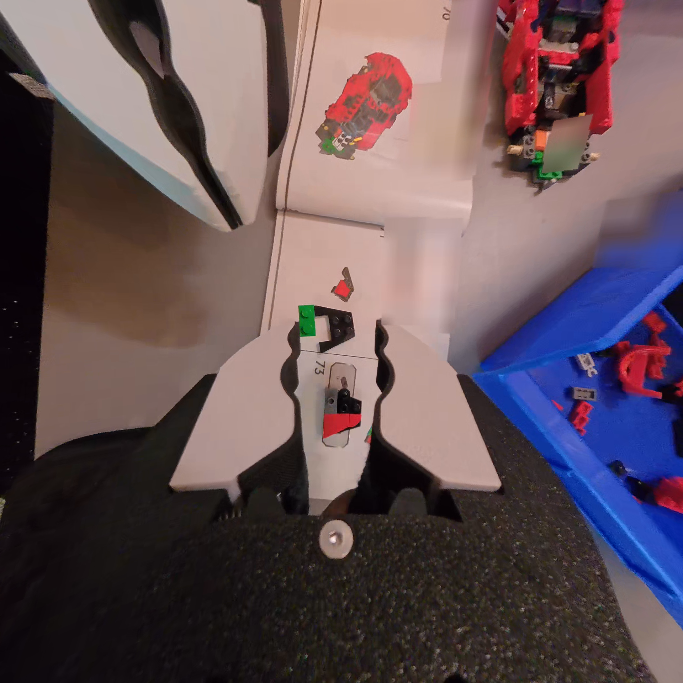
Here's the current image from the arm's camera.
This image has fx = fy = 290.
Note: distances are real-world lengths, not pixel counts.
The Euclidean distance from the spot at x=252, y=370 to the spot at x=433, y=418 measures 58 millimetres.
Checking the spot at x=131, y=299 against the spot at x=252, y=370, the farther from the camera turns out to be the spot at x=131, y=299.
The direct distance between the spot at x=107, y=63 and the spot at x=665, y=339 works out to 326 millimetres.
